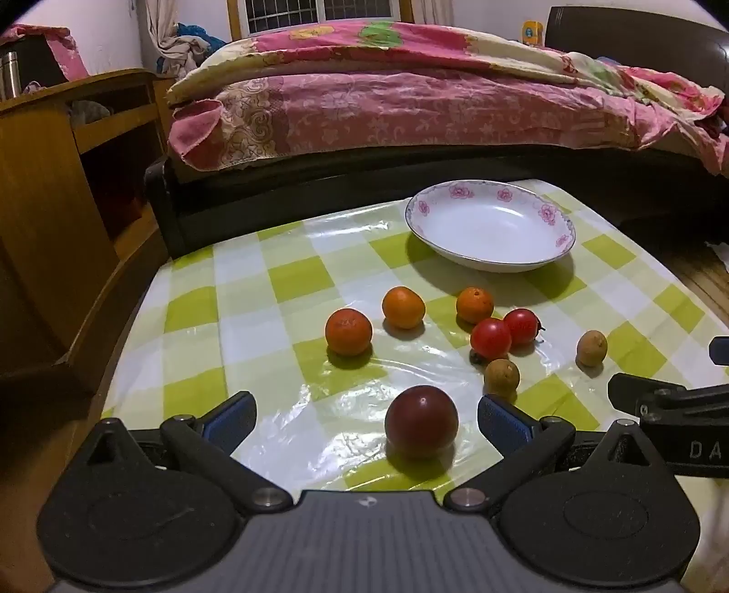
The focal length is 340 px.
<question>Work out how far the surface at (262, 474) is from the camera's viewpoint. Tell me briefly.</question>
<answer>Depth: 17.9 cm.</answer>
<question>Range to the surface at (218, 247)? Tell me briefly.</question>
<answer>Close to 36.8 cm.</answer>
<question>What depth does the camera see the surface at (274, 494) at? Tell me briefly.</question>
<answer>That's 6.0 cm.</answer>
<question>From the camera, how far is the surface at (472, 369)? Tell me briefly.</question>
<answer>Depth: 23.0 cm.</answer>
